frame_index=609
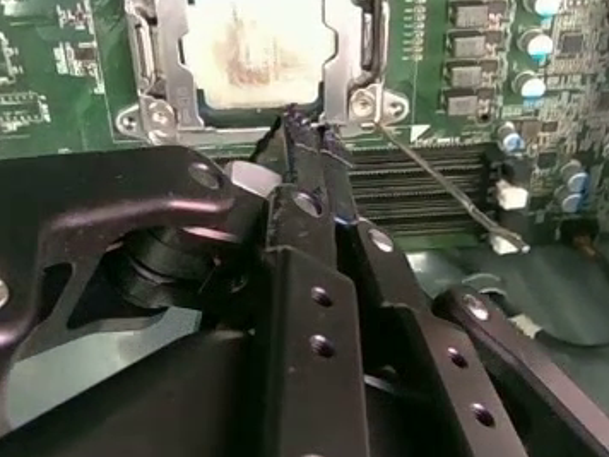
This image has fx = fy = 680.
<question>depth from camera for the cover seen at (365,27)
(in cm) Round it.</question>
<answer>22 cm.</answer>
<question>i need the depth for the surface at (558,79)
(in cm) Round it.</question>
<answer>Close to 24 cm.</answer>
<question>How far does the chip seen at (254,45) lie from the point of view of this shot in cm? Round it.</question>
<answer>I'd say 21 cm.</answer>
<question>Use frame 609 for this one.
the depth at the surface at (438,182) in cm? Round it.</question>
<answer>Around 26 cm.</answer>
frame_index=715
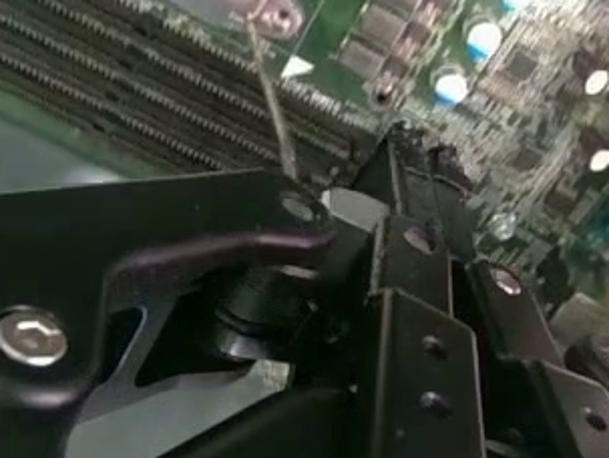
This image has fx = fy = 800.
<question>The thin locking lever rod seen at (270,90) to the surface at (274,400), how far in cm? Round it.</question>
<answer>Estimated: 14 cm.</answer>
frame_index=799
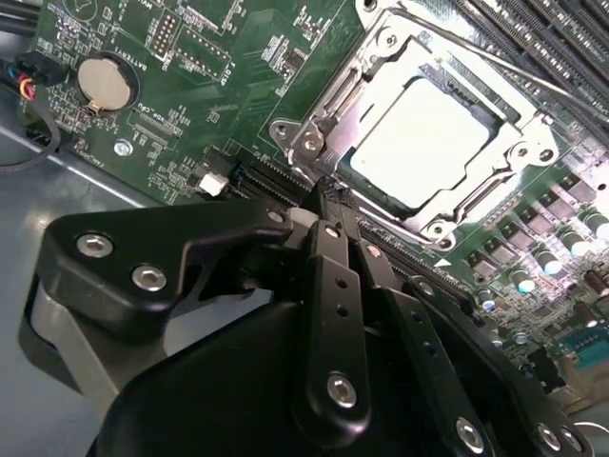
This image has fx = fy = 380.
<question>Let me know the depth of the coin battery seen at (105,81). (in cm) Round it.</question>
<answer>14 cm, roughly.</answer>
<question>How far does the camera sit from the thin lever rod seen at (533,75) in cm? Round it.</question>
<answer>The thin lever rod seen at (533,75) sits about 14 cm away.</answer>
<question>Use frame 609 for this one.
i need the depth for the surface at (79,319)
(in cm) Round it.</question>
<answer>Looks like 10 cm.</answer>
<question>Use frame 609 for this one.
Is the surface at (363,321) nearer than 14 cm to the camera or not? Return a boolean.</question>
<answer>True</answer>
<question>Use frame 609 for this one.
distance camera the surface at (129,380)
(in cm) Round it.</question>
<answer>Roughly 7 cm.</answer>
